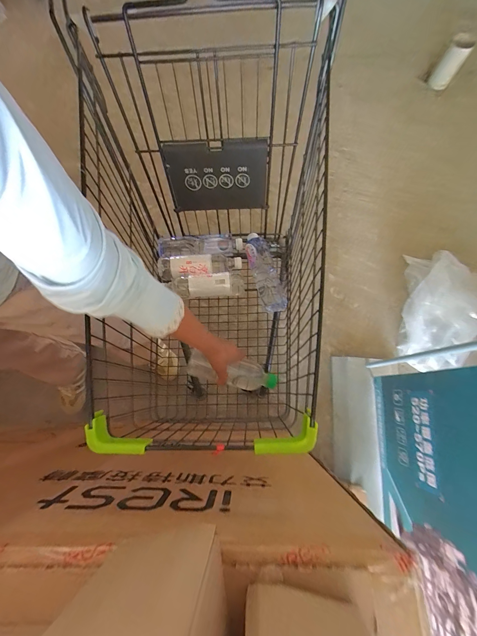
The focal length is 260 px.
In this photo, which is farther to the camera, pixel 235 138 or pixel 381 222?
pixel 381 222

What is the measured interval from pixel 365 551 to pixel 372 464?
0.757 metres

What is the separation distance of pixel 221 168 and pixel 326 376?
844 millimetres

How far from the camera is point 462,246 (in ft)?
4.237

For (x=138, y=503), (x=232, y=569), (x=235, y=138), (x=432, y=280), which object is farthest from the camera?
(x=432, y=280)

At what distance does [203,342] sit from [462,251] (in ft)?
4.964

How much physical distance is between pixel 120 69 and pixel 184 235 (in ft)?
1.150

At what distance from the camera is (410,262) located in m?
1.079

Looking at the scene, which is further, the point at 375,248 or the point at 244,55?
the point at 375,248

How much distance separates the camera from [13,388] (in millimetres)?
1111

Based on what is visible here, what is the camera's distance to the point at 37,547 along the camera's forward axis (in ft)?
0.877

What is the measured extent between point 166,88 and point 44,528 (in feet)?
2.271

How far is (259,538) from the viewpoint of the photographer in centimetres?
27.5

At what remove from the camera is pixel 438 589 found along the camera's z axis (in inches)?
23.22

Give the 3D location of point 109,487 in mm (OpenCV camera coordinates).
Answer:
(-200, 263, 400)

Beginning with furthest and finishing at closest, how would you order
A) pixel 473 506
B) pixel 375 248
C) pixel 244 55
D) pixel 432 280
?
pixel 375 248, pixel 432 280, pixel 473 506, pixel 244 55

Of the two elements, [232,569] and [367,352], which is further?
[367,352]

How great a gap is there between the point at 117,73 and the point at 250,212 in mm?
369

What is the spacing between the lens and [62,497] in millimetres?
370

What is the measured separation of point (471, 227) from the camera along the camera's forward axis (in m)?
1.254

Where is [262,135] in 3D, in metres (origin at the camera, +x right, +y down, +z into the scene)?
(0.047, -0.365, 0.515)

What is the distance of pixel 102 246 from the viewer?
24.4 centimetres

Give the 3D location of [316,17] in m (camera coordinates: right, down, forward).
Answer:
(0.132, -0.509, 0.437)
